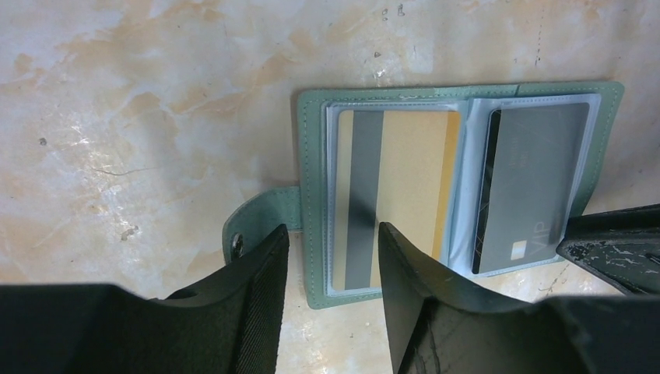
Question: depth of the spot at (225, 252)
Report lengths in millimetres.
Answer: Around 133 mm.

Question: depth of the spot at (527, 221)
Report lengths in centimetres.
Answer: Roughly 17.3 cm from the viewpoint.

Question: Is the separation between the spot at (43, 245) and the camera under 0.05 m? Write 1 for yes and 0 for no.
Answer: 0

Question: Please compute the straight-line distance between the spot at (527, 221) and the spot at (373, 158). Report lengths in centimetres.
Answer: Estimated: 9.3 cm.

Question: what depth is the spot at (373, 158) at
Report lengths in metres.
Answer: It's roughly 0.145 m from the lens.

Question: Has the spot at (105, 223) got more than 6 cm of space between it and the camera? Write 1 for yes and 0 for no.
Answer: 1

